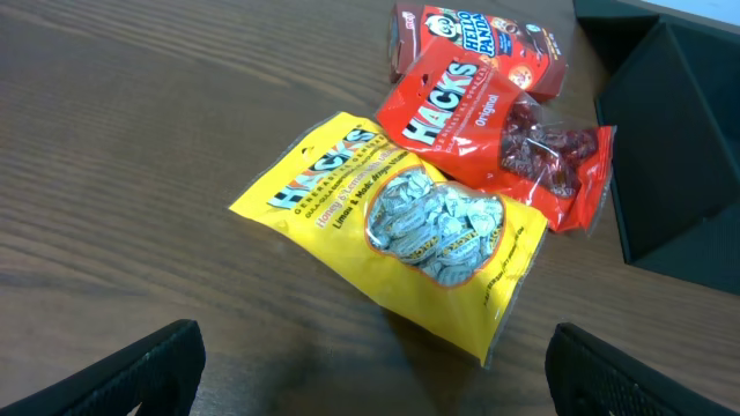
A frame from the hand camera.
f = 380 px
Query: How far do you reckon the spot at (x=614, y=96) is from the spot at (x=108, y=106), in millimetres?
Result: That's roughly 396 millimetres.
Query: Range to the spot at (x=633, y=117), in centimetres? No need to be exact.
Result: I'd estimate 29 centimetres.
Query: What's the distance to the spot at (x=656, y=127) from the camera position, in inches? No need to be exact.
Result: Depth: 10 inches.
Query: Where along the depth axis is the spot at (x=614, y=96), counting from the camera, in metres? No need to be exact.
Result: The camera is 0.32 metres from the spot at (x=614, y=96).
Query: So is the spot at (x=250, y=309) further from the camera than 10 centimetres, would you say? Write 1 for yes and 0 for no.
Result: 1
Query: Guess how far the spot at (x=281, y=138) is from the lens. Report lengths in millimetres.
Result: Roughly 263 millimetres from the viewpoint.
